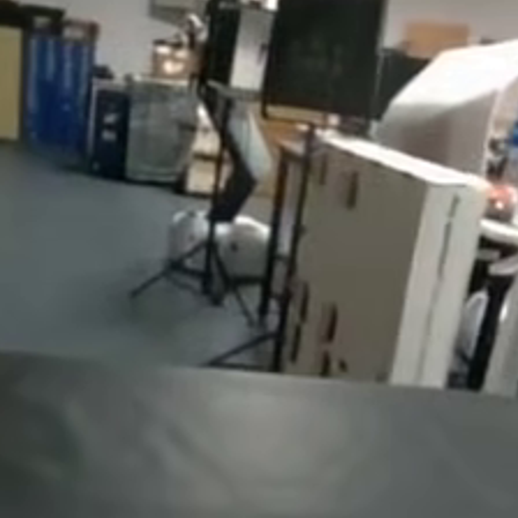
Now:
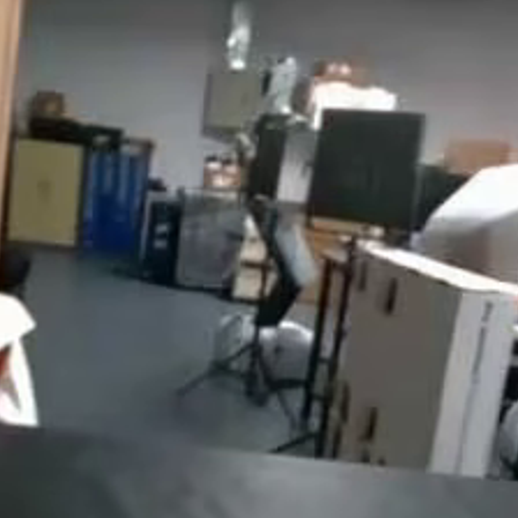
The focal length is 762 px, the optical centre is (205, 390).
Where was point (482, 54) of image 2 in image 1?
out of view
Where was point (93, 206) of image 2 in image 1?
[36, 96]
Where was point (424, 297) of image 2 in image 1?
[387, 191]
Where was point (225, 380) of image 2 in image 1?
[180, 279]
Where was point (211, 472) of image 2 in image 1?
[172, 395]
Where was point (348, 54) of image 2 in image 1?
out of view
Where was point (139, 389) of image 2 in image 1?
[92, 290]
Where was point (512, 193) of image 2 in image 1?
[475, 77]
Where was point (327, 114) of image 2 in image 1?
out of view
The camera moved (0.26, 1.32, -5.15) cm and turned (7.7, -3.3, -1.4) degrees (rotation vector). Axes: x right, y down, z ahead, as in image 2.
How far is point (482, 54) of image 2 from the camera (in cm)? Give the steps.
In image 1: out of view, so can't triangulate
Depth ~ 645.9 cm
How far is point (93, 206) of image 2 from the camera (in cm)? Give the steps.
In image 1: (36, 96)
Lens distortion: small
Without the rotation = (36, 96) rotated by (-7.7, 3.3, 1.4) degrees = (93, 208)
Disparity in y = 208 - 206 = 2 px, too small to triangulate
Depth ~ 715.7 cm
